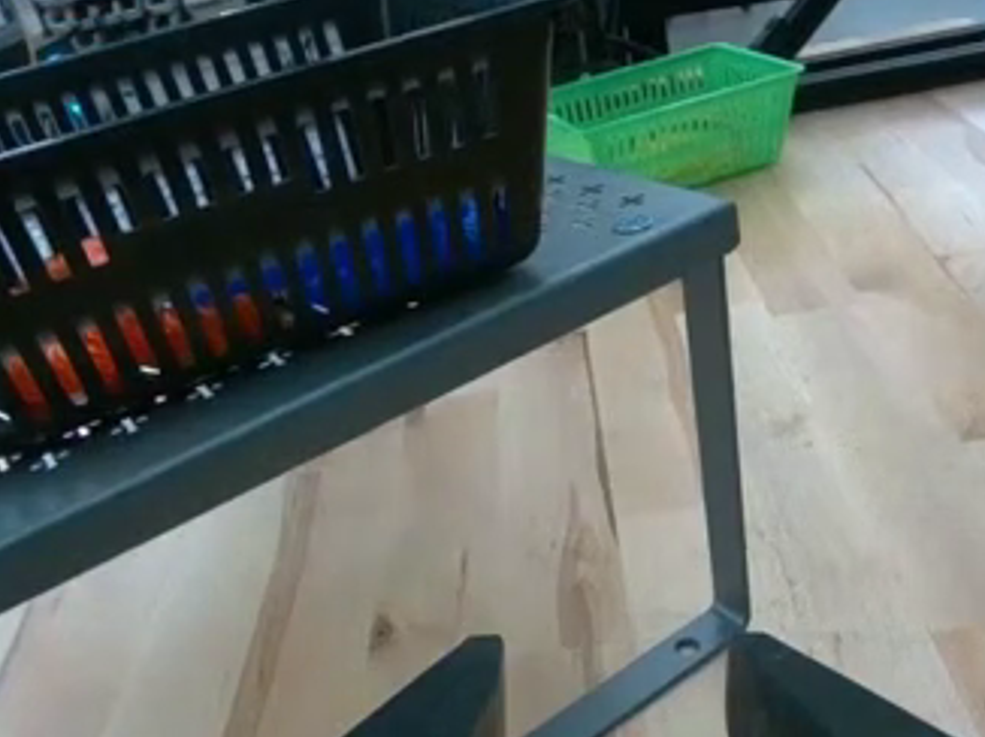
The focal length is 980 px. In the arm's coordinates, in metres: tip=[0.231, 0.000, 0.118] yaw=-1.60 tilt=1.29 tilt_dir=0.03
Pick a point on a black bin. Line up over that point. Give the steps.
Black bin: at (55, 237)
Where the gripper would land: below the picture
Gap right in the picture ≈ -0.084 m
Gap up in the picture ≈ 0.077 m
Picture right, in the arm's axes = (cos(yaw), sin(yaw)) = (cos(-1.60), sin(-1.60)) = (-0.029, -1.000)
Picture up, in the arm's axes = (-sin(yaw), cos(yaw)) = (1.000, -0.029)
Move = gap right · picture right + gap up · picture up = -0.084 · (-0.029, -1.000) + 0.077 · (1.000, -0.029) = (0.079, 0.082) m
Target = tip + move = (0.231, 0.000) + (0.079, 0.082) = (0.310, 0.082) m
Distance to move = √(0.079² + 0.082²) = 0.114 m
Lined up before moving (within 0.02 m)? 0.114 ≥ 0.02, so no
